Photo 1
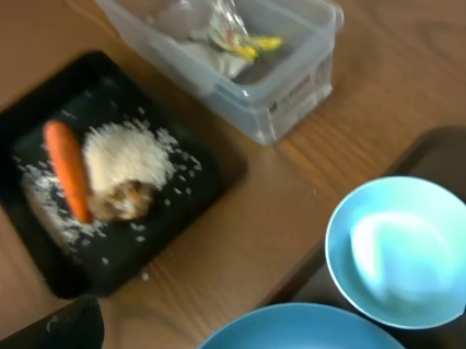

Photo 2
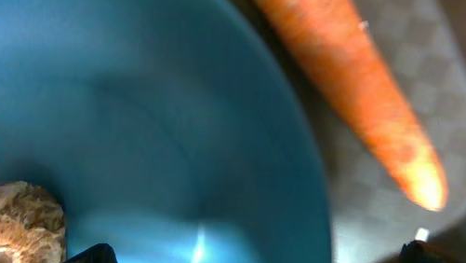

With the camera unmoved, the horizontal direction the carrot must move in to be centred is left.
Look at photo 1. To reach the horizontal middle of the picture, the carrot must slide right.
